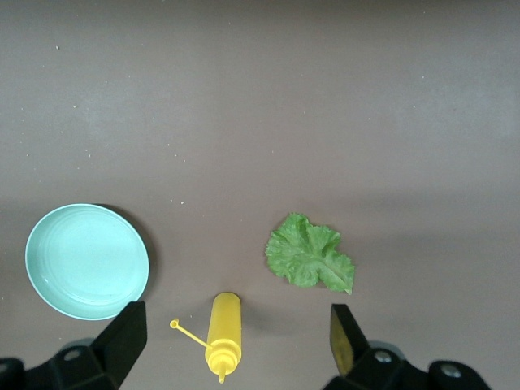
Left/right direction to push the yellow squeeze bottle to the leaf: right.
Considering only the image's vertical axis, the way the yellow squeeze bottle lies from the leaf is down.
